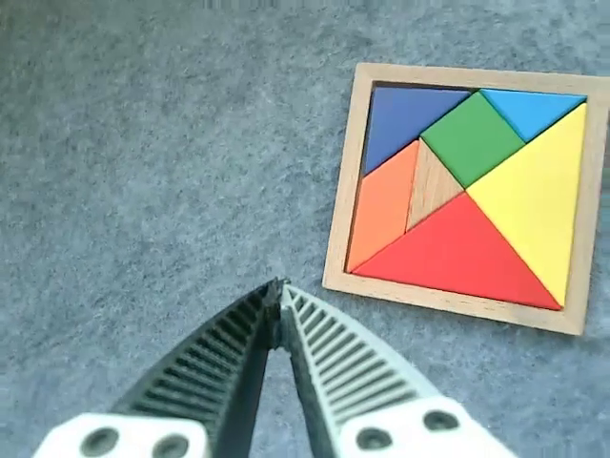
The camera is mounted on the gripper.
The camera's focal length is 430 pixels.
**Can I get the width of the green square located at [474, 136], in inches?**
1.4 inches

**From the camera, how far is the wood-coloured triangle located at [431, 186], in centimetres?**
21.3 centimetres

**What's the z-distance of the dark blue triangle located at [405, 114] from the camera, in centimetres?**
22.0 centimetres

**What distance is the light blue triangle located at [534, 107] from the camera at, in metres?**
0.206 metres

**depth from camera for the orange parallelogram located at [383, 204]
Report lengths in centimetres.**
21.7 centimetres

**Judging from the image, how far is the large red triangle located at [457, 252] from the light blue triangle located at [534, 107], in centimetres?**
7.8 centimetres

